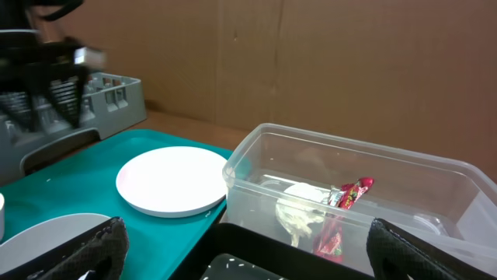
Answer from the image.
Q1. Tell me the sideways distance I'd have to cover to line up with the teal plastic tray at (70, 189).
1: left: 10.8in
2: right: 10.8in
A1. 1

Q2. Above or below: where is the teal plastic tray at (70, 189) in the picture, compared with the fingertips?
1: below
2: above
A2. 2

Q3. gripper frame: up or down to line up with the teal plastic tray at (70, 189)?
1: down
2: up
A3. 1

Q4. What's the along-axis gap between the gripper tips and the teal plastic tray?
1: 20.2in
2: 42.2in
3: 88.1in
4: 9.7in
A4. 4

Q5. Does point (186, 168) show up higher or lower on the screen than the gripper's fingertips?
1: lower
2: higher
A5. 2

